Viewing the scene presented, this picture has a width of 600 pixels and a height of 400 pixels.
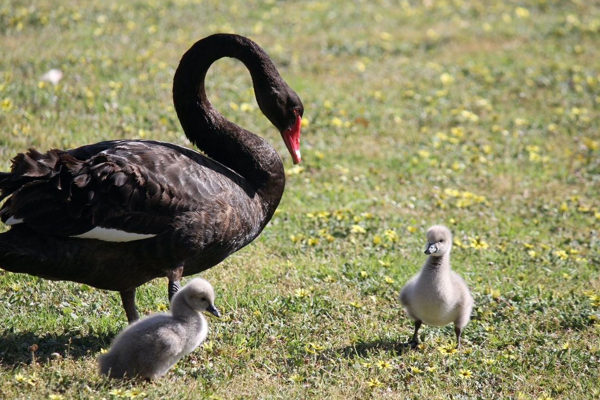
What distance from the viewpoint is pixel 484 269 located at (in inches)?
531

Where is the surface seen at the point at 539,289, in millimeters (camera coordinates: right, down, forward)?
(2120, 790, 12826)

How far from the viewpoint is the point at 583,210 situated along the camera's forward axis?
16.5 metres

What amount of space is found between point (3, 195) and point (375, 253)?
17.8 ft

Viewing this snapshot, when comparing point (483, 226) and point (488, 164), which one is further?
point (488, 164)

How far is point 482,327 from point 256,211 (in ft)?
7.05

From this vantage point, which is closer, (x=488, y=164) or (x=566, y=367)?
(x=566, y=367)

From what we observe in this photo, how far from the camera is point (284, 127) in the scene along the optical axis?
11878mm

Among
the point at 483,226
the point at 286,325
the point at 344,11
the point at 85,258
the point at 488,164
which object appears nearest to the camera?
the point at 85,258

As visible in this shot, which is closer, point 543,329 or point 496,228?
point 543,329

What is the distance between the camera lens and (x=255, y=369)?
9806 mm

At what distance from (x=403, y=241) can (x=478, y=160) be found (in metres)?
5.02

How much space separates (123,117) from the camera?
18574 mm

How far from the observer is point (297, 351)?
34.1 feet

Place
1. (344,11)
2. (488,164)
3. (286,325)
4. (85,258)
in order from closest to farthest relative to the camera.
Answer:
(85,258), (286,325), (488,164), (344,11)

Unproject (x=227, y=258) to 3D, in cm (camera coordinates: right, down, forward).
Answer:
(-67, 55, 1337)

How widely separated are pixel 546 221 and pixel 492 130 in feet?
16.5

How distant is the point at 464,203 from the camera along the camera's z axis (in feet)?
53.0

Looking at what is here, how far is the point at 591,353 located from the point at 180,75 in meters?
3.81

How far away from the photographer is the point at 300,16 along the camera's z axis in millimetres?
30269

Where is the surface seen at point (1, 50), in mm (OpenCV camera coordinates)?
(-4466, -2233, 21680)

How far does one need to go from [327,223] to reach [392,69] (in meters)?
11.2

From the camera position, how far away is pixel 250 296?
38.9ft
